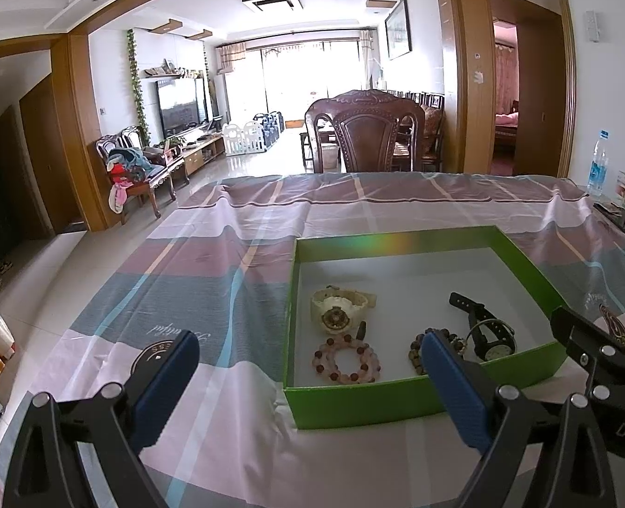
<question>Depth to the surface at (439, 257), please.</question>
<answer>363 mm</answer>
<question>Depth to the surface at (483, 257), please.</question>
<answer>360 mm</answer>
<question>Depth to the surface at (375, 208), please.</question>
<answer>583 mm</answer>
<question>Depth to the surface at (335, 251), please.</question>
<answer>360 mm</answer>
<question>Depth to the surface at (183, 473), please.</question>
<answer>176 mm</answer>
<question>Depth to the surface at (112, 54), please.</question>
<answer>2220 mm</answer>
